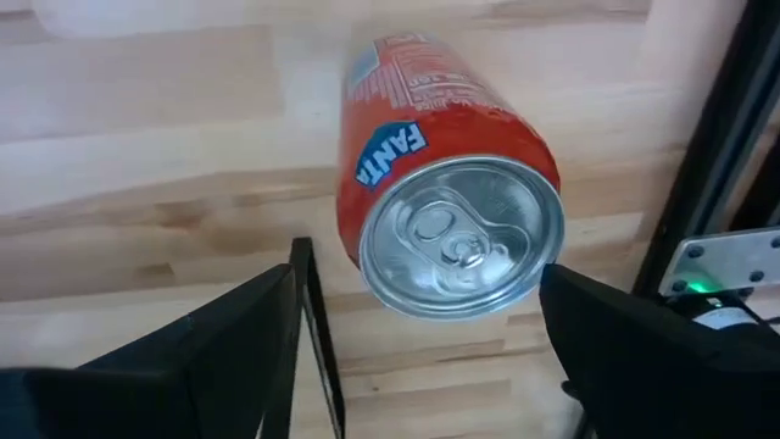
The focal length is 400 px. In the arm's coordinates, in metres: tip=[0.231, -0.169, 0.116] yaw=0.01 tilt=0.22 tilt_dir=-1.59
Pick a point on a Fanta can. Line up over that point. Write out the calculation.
Fanta can: pixel (450, 196)
Spot straight below the gripper: (423, 253)
Error right in the picture ≈ 0.007 m
Error up in the picture ≈ 0.020 m
Picture right, in the arm's axes = (cos(yaw), sin(yaw)) = (cos(0.01), sin(0.01)) = (1.000, 0.010)
Picture up, in the arm's axes = (-sin(yaw), cos(yaw)) = (-0.010, 1.000)
Move = error right × picture right + error up × picture up = 0.007 × (1.000, 0.010) + 0.020 × (-0.010, 1.000) = (0.007, 0.020) m
Goal = tip + move = (0.231, -0.169) + (0.007, 0.020) = (0.238, -0.149) m
Length of the move = √(0.007² + 0.020²) = 0.021 m
Already lined up (within 0.02 m)? 0.021 ≥ 0.02, so no
